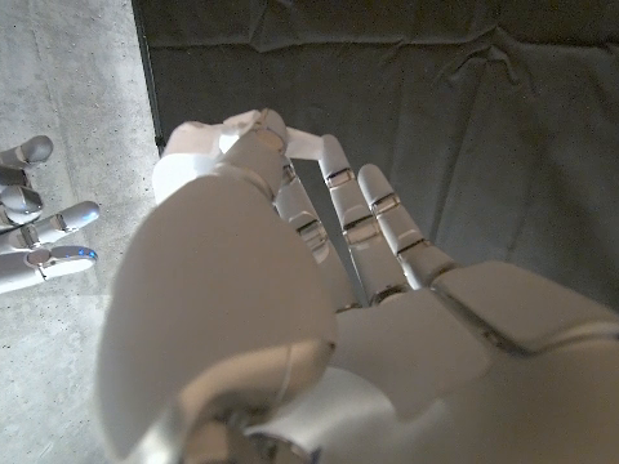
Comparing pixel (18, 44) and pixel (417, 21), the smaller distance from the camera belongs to pixel (417, 21).
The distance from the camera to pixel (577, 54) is 35.1 centimetres.
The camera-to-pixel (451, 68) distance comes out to 40.9 centimetres.
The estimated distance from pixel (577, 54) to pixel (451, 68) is 13.3 centimetres.
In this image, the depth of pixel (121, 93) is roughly 76.3 centimetres.
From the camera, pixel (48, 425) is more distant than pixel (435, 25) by 44.1 centimetres.
